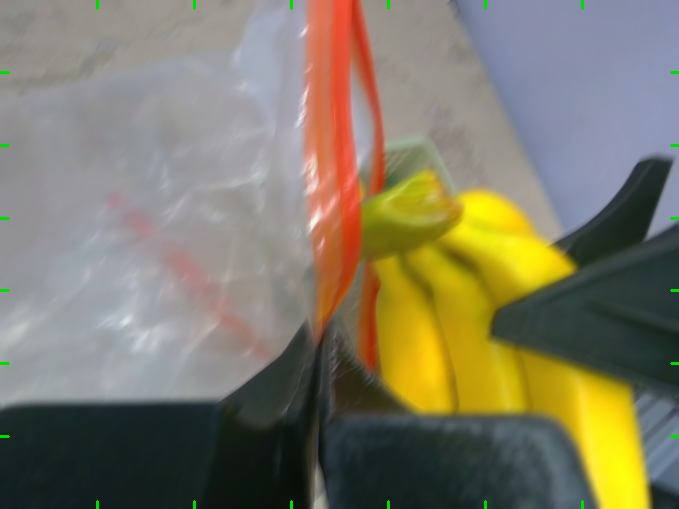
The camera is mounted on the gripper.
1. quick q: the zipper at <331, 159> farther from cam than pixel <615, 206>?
nope
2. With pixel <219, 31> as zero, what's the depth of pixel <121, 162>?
-98 mm
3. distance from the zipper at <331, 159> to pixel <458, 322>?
95 mm
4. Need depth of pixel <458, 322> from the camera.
180 mm
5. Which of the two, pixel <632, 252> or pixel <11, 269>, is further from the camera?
pixel <11, 269>
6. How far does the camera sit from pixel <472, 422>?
33 mm
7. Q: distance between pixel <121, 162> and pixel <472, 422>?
429 mm
